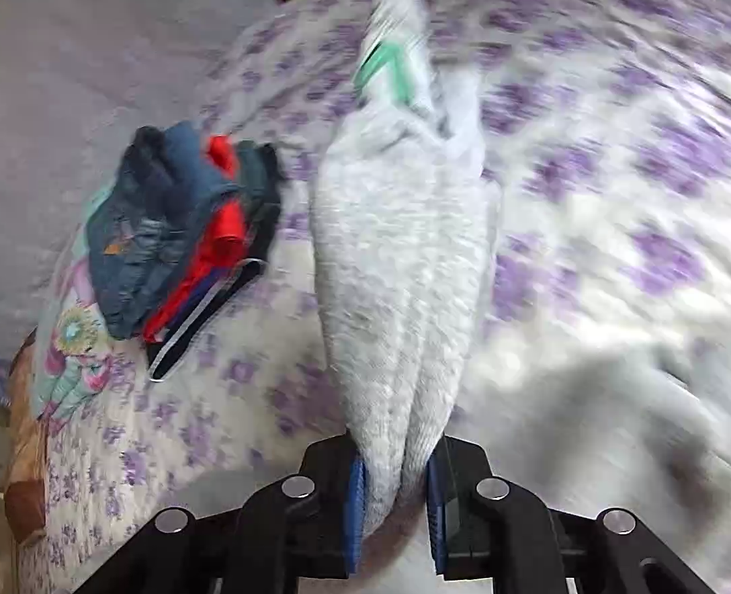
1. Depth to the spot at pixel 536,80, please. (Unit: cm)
approx. 29.7 cm
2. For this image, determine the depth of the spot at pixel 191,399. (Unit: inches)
approx. 16.1 in
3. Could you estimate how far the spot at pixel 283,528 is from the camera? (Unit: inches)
approx. 2.6 in
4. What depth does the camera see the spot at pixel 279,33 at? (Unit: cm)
approx. 53.1 cm
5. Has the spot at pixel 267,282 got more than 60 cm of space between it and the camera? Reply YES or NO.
NO
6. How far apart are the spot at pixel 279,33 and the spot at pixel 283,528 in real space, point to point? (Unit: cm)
approx. 65.4 cm
